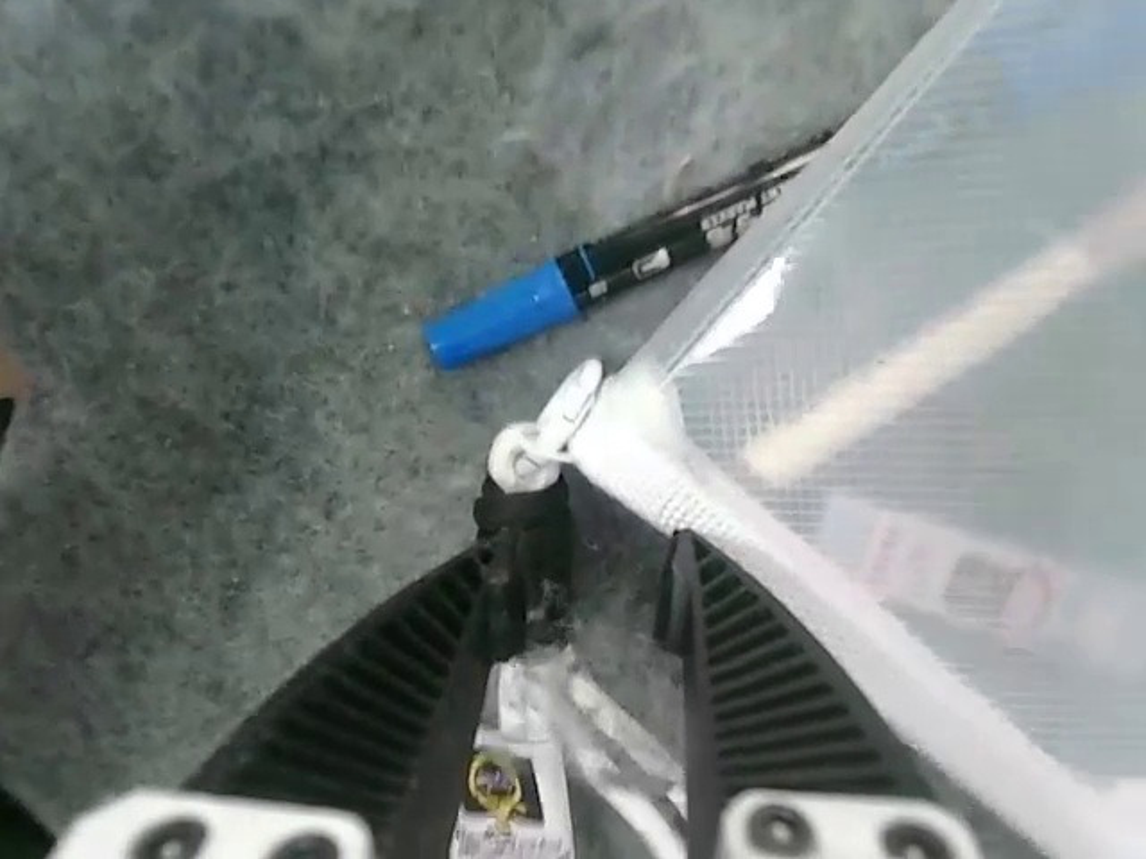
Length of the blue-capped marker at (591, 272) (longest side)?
6.5 cm
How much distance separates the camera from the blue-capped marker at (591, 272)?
13.4 cm
